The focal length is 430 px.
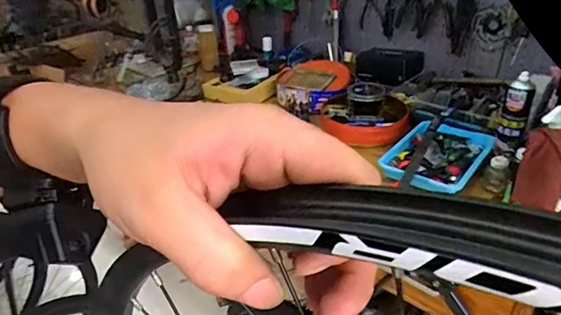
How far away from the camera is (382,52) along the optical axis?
1.693m

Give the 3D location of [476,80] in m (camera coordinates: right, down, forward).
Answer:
(0.707, -0.278, 1.557)

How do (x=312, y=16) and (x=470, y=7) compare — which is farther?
(x=312, y=16)

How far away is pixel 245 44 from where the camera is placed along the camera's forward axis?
2.586 m

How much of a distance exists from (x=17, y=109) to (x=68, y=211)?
56mm

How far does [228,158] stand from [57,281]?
1.334m

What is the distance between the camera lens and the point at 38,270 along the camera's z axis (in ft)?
4.209

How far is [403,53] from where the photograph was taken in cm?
168.3

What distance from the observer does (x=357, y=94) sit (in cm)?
157.0

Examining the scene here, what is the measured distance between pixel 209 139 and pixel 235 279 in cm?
5.0

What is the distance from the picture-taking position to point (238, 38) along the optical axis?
2609mm

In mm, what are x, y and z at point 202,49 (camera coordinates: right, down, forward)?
(-458, -636, 2541)

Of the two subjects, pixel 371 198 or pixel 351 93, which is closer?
pixel 371 198

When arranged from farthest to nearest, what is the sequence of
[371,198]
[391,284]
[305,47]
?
1. [305,47]
2. [391,284]
3. [371,198]

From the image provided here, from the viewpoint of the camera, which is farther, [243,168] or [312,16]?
[312,16]

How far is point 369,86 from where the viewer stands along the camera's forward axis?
5.170 feet

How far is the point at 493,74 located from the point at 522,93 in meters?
0.483

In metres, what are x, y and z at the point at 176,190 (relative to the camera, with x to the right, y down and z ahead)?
(-0.038, 0.012, 0.158)

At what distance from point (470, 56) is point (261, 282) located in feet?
5.628

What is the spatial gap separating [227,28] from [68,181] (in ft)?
8.367

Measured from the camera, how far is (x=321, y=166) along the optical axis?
0.153m

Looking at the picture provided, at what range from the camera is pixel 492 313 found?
92.6 cm

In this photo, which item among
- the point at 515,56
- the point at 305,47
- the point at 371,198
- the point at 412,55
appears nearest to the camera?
the point at 371,198
